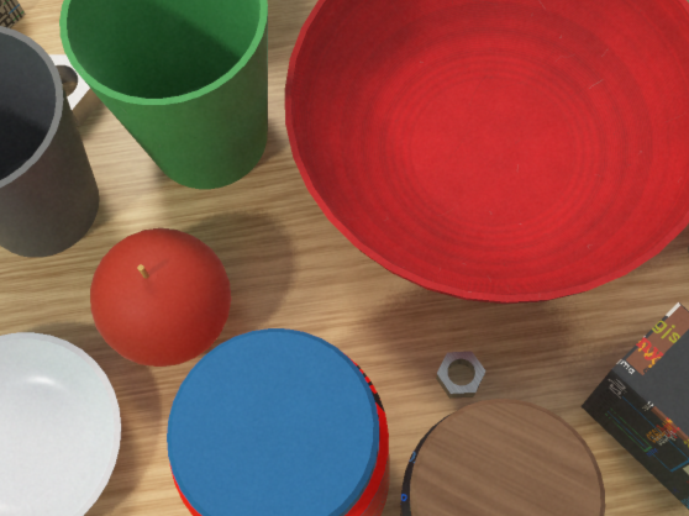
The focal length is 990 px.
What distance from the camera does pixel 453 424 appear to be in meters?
0.346

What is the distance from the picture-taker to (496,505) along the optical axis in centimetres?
33.5

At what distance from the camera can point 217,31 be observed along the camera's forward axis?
474 mm

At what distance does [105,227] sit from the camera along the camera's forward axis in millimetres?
493

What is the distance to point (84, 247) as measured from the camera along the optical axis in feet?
1.608

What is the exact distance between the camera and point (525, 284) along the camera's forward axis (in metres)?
0.444

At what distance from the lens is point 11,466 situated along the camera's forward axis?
0.449 metres

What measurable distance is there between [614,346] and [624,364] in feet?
0.250

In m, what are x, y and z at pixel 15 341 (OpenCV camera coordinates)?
(-0.151, 0.038, 0.454)

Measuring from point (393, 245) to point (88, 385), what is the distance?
15.5 centimetres

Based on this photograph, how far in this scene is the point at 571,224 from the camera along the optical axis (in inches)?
18.69

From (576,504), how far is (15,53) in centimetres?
29.8

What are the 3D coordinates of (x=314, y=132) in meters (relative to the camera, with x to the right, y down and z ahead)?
(-0.014, -0.059, 0.466)

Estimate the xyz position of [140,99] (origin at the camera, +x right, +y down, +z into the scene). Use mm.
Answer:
(-81, -63, 394)

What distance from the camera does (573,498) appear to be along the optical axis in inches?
13.18

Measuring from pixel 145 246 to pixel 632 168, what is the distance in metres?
0.233
